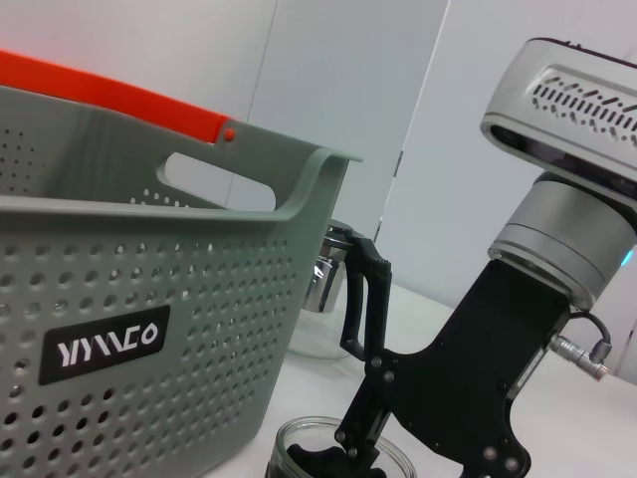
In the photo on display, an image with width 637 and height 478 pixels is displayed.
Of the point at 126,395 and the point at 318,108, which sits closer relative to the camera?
the point at 126,395

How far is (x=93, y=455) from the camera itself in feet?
0.822

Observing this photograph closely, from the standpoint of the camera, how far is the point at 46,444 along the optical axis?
0.749 feet

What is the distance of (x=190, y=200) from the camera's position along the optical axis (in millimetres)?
454

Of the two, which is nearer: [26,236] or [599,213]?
[26,236]

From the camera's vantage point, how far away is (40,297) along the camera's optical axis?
0.675 feet

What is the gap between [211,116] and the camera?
0.445 metres

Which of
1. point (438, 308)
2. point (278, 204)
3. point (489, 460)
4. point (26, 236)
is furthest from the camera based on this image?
point (438, 308)

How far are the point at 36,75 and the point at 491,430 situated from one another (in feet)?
1.236

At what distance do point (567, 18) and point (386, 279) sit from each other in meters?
0.538

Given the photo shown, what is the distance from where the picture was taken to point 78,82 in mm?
458

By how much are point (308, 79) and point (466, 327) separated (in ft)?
1.551

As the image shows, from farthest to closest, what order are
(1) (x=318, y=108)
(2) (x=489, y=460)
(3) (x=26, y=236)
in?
1. (1) (x=318, y=108)
2. (2) (x=489, y=460)
3. (3) (x=26, y=236)

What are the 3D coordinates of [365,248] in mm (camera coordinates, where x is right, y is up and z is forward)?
(48, -5, 538)

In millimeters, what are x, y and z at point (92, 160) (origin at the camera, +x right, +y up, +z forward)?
(-171, 64, 475)

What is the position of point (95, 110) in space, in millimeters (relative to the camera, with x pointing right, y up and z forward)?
(-166, 102, 468)

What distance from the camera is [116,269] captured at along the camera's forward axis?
22.8cm

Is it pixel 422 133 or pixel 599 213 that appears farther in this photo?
pixel 422 133

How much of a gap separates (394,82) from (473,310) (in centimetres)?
62.7

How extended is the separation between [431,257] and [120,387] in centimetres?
74.0

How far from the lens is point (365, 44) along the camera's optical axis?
0.778m

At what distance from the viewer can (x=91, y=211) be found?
0.201m

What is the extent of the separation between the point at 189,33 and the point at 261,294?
321 millimetres
